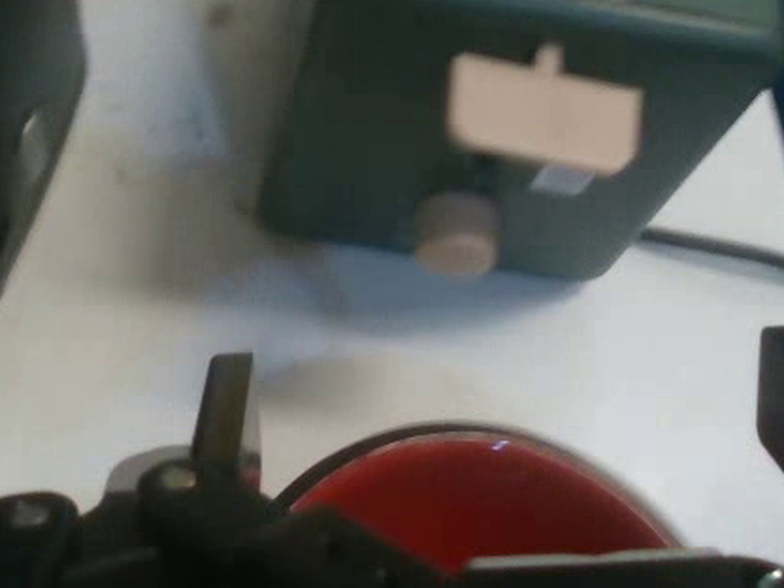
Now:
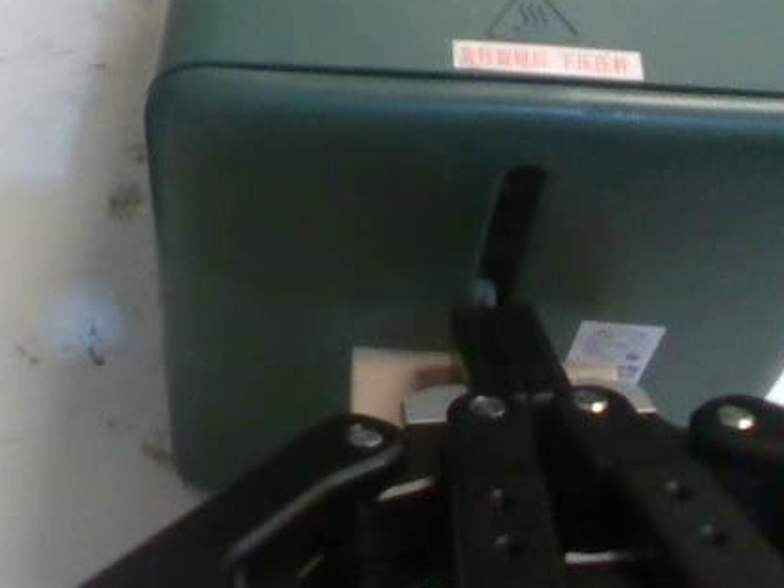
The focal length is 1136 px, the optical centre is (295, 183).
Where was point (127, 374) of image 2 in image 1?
[221, 147]
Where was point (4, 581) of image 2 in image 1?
[137, 276]
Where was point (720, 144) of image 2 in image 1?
[670, 42]
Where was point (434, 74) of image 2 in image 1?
out of view
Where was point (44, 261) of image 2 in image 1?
[159, 56]
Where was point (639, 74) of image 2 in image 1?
out of view
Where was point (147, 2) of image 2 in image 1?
out of view
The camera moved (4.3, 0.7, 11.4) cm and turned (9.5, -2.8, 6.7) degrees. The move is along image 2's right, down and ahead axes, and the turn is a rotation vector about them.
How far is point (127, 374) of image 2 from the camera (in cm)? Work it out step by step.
Same point in image 1: (221, 147)
Lens distortion: small
Corrected for the turn = (221, 147) rotated by (-9.5, 2.8, -6.7) degrees = (284, 342)
Parallax in x = 284 - 127 = 157 px
Pixels from centre = 284 - 295 = -11 px
Depth = (focal length * move right - pixels from centre * move ahead) / parallax = (1136 * 4.3 - (-11) * 11.4) / 157 = (4884.8 - (-125.4)) / 157 = 5010.2 / 157 = 31.9 cm
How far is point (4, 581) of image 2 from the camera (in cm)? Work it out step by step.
Same point in image 1: (137, 276)
Lens distortion: small
Corrected for the turn = (137, 276) rotated by (-9.5, 2.8, -6.7) degrees = (213, 484)
Parallax in x = 213 - 4 = 209 px
Pixels from centre = 213 - 295 = -82 px
Depth = (focal length * move right - pixels from centre * move ahead) / parallax = (1136 * 4.3 - (-82) * 11.4) / 209 = (4884.8 - (-934.8)) / 209 = 5819.6 / 209 = 27.8 cm
